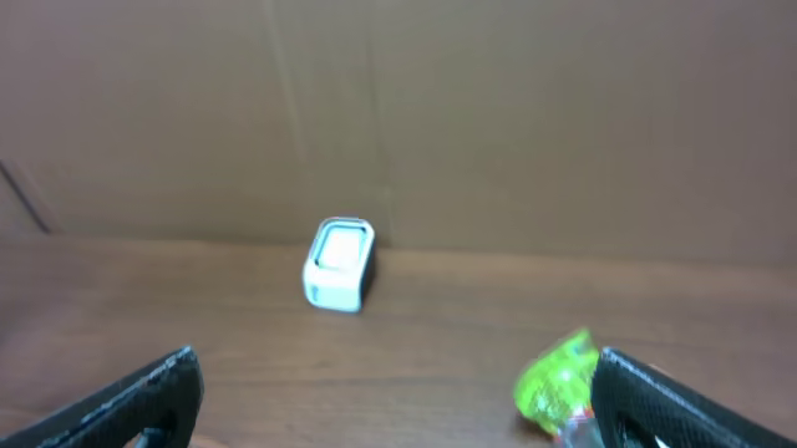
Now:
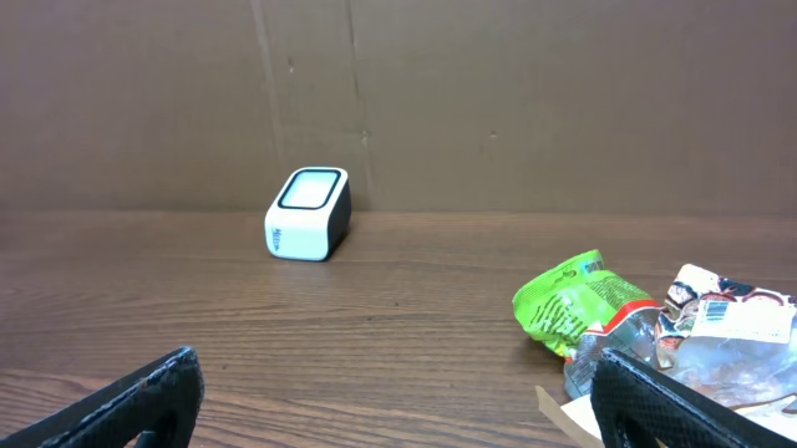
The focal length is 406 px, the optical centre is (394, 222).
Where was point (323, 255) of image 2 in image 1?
[356, 309]
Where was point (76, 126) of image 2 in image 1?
[121, 168]
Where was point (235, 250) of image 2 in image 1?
[279, 296]
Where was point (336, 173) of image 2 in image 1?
[363, 230]
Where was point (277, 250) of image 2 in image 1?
[315, 301]
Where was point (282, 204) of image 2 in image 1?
[318, 262]
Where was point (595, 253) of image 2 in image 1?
[585, 334]
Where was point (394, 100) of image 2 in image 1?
[413, 159]
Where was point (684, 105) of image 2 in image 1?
[679, 174]
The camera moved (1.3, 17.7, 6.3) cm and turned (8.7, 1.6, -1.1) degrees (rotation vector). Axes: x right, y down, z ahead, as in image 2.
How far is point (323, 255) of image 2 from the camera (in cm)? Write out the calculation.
Same point in image 1: (356, 309)
Lens distortion: small
Without the rotation = (356, 309) rotated by (-8.7, -1.6, 1.1) degrees = (340, 376)
Disparity in y = 376 - 255 = 121 px
Pixels from centre = 376 - 222 = 154 px
Depth = (focal length * move down - pixels from centre * move ahead) / disparity = (406 * 17.7 - 154 * 6.3) / 121 = (7186.2 - 970.2) / 121 = 6216 / 121 = 51.4 cm
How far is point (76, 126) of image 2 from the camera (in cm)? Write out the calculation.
Same point in image 1: (121, 168)
Lens distortion: small
Without the rotation = (121, 168) rotated by (-8.7, -1.6, 1.1) degrees = (107, 224)
Disparity in y = 224 - 126 = 98 px
Pixels from centre = 224 - 222 = 2 px
Depth = (focal length * move down - pixels from centre * move ahead) / disparity = (406 * 17.7 - 2 * 6.3) / 98 = (7186.2 - 12.6) / 98 = 7173.6 / 98 = 73.2 cm
